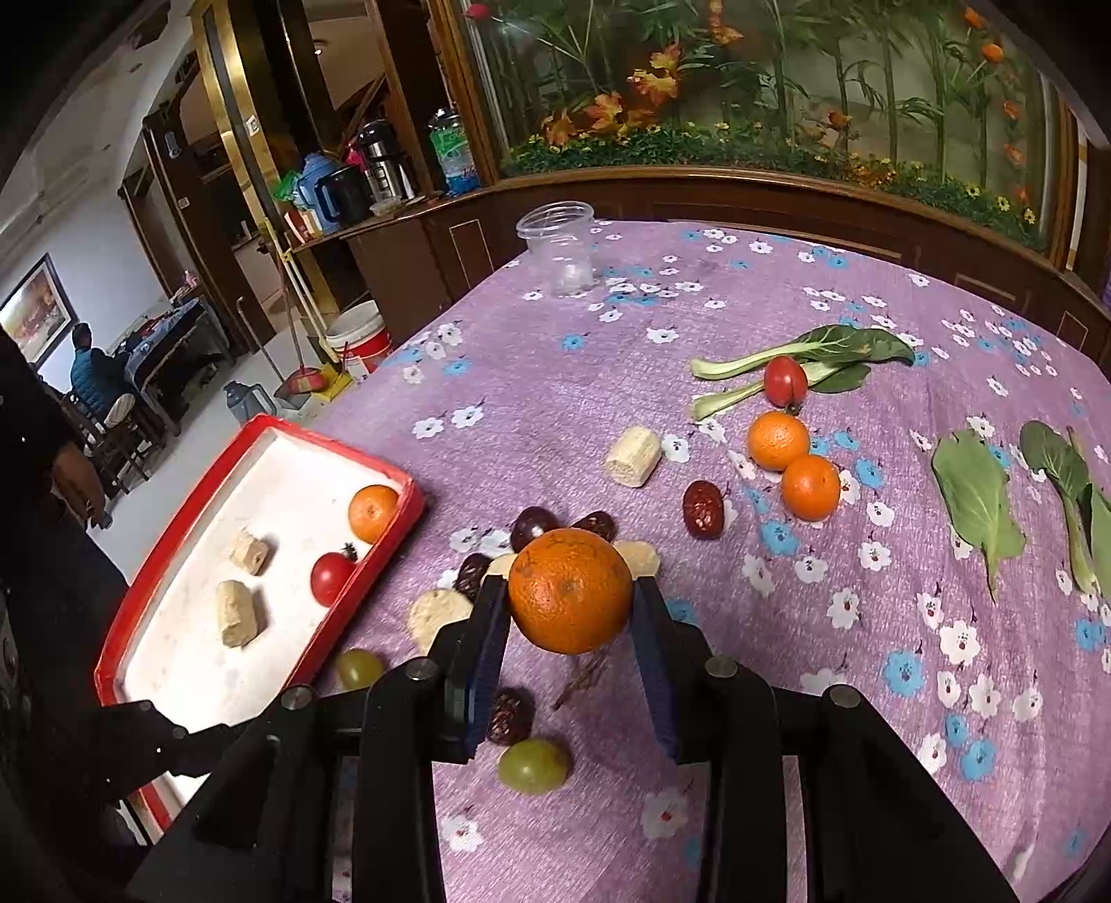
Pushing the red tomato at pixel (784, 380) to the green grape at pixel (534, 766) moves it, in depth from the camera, closer
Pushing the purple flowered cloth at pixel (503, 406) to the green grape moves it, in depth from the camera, closer
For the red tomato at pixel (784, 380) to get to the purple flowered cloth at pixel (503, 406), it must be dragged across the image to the left.
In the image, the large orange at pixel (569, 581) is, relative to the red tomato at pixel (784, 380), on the left.
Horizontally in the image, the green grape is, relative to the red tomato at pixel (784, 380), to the left.
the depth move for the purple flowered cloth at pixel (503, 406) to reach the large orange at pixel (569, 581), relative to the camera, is closer
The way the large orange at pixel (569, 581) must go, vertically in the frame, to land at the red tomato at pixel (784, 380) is up.
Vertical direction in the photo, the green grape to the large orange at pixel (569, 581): up.
